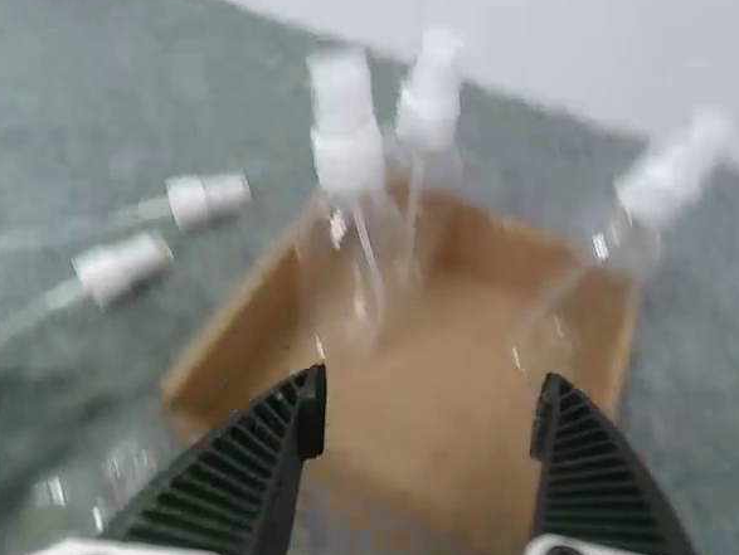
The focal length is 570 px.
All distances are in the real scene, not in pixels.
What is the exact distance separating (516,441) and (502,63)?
0.28 meters

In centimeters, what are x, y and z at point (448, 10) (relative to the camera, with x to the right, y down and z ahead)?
(5.7, -19.1, 40.5)

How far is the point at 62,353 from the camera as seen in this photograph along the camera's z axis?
265mm

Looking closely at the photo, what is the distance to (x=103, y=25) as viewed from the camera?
0.43 meters

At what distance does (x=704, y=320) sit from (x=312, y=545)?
0.24m

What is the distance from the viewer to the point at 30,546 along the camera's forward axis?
0.718 ft

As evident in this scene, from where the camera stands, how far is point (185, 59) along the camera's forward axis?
41.7cm

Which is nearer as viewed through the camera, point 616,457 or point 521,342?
point 616,457

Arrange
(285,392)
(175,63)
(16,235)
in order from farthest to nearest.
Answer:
(175,63) → (16,235) → (285,392)

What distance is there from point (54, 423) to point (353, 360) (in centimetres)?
13.2

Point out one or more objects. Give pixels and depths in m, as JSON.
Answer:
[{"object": "box", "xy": [471, 345], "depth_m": 0.289}]

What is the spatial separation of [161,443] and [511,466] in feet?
0.50

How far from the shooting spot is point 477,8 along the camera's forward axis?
0.40 meters

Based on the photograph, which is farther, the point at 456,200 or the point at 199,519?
the point at 456,200

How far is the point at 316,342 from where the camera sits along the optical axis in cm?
28.5

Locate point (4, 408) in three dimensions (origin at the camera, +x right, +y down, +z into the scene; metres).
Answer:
(-0.156, 0.056, 0.248)

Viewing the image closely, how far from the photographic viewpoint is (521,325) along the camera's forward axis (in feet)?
0.99

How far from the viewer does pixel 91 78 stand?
0.39m
